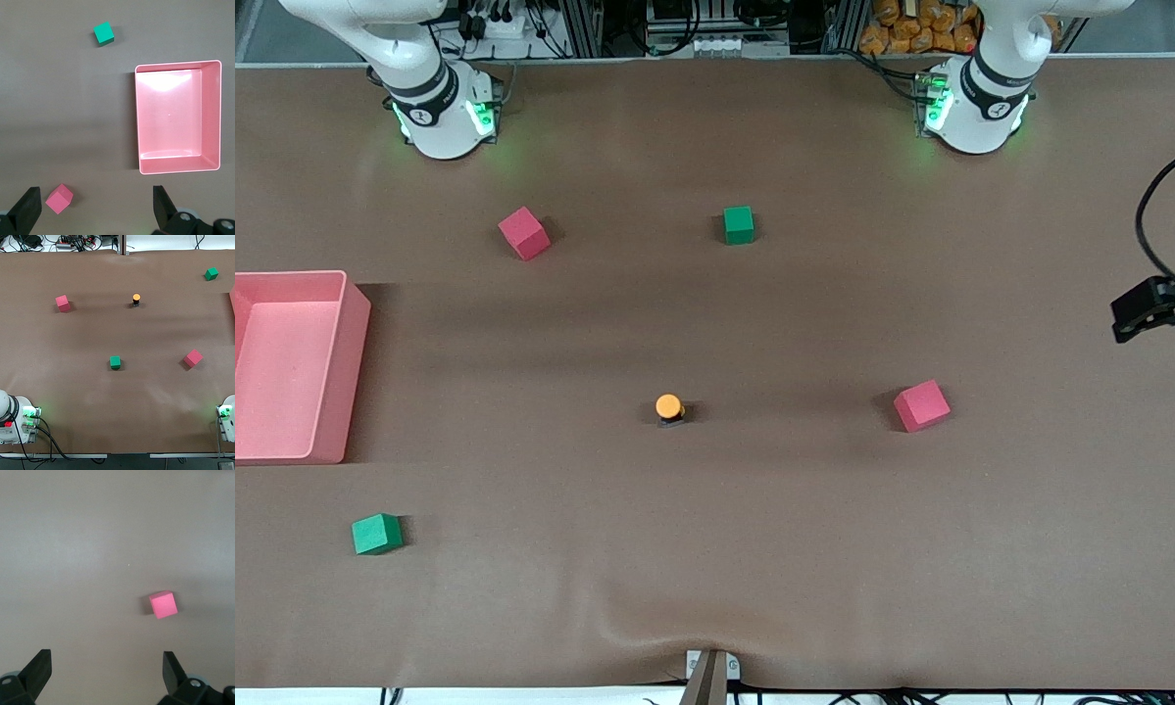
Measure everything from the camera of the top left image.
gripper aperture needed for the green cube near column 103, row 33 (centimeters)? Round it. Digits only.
5

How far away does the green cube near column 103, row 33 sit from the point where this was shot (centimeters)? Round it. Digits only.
57

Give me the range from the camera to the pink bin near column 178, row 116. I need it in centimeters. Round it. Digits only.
65

